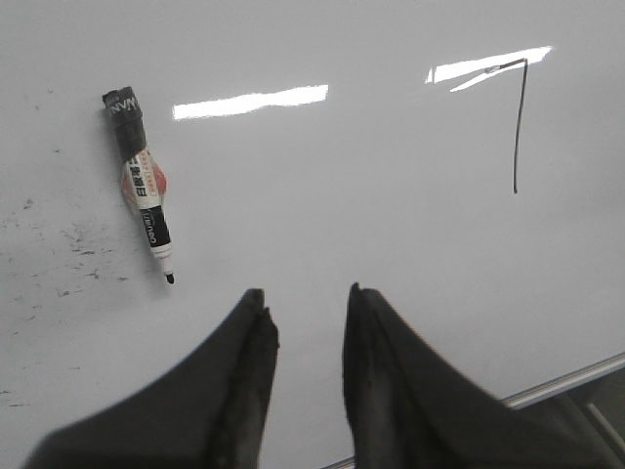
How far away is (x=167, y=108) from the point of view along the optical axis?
1.135 ft

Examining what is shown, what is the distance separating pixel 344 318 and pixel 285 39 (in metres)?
0.234

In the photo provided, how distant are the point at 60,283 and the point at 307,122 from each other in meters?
0.217

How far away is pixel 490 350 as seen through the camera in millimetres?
474

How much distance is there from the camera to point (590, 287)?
0.500 meters

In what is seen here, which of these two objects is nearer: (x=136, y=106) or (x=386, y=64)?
(x=136, y=106)

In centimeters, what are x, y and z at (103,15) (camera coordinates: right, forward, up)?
(-14.1, 32.3, 13.2)

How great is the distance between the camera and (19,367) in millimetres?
343

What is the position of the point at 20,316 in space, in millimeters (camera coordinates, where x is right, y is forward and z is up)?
(-205, 339, -72)

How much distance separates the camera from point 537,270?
47.5 centimetres

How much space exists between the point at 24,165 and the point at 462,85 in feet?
1.133

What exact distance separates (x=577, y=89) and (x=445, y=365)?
0.456m

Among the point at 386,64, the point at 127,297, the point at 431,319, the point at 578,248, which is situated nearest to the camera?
the point at 127,297

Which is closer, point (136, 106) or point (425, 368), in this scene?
point (425, 368)

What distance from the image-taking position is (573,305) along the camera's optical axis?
0.497m

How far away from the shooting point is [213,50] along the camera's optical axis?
1.145 ft

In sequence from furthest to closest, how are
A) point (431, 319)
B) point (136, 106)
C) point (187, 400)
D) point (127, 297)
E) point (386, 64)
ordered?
point (431, 319) > point (386, 64) > point (127, 297) > point (136, 106) > point (187, 400)

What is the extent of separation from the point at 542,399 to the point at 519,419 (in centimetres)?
50.7

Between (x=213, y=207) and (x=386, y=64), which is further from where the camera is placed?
(x=386, y=64)

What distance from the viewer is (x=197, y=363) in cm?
8.3

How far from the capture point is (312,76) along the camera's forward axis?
375 mm

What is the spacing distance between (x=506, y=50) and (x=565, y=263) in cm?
21.9

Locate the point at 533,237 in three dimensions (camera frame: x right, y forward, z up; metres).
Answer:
(0.214, 0.467, -0.024)
